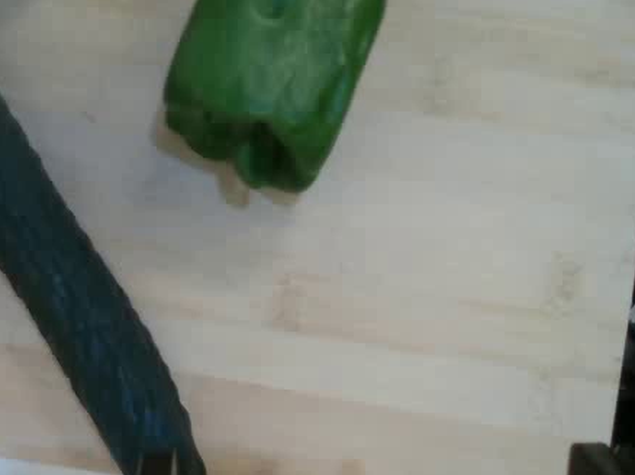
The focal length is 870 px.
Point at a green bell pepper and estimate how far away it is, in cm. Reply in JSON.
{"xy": [279, 67], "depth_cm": 31.1}
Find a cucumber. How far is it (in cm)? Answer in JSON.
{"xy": [31, 249], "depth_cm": 33.9}
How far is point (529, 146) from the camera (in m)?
0.370
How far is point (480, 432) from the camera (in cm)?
36.4
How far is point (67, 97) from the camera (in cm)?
37.0
